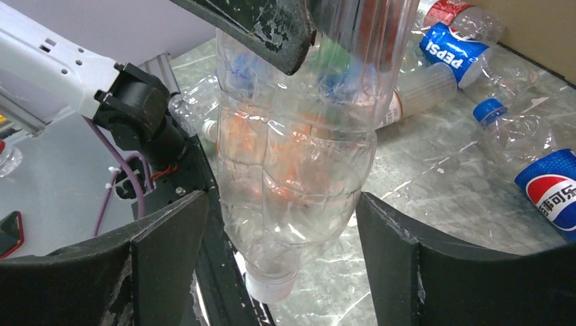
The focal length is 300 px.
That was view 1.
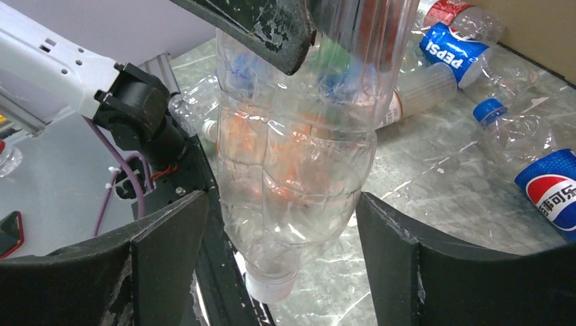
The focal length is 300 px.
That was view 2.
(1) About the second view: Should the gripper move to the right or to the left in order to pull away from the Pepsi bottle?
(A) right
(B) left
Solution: B
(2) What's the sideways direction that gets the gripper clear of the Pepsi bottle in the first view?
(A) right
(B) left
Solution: B
